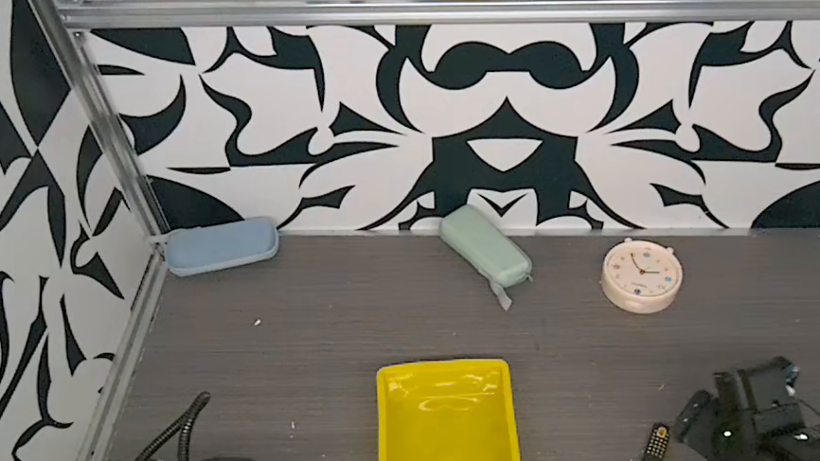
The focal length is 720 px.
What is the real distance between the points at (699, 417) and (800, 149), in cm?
57.3
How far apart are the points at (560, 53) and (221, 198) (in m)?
0.615
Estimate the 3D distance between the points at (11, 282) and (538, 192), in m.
0.779
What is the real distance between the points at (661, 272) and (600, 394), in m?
0.248
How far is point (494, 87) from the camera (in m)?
1.073
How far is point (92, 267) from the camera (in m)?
1.072
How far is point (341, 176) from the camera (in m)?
1.195
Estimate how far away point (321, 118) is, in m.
1.112
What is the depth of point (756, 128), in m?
1.130
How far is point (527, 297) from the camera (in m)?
1.146
